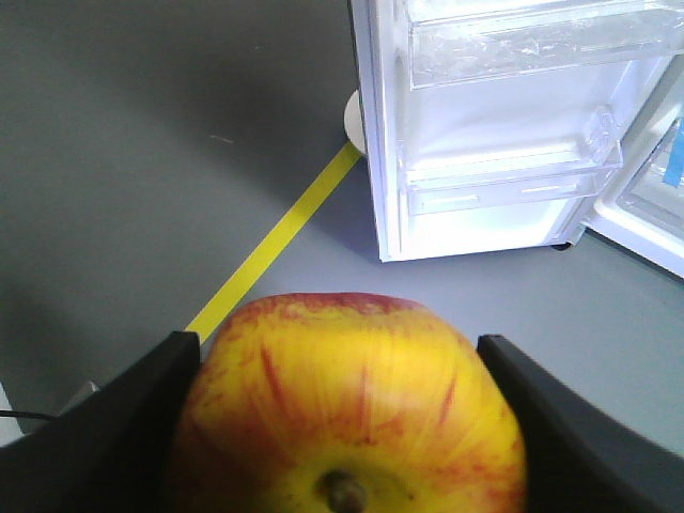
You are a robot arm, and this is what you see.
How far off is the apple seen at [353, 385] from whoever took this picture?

About 8.4 centimetres

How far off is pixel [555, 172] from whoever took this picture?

About 70.6 centimetres

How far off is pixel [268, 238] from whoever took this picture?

About 120.8 centimetres

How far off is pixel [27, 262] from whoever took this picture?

About 125.5 centimetres

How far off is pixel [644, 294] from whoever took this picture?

About 105.7 centimetres

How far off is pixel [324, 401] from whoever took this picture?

About 8.3 centimetres

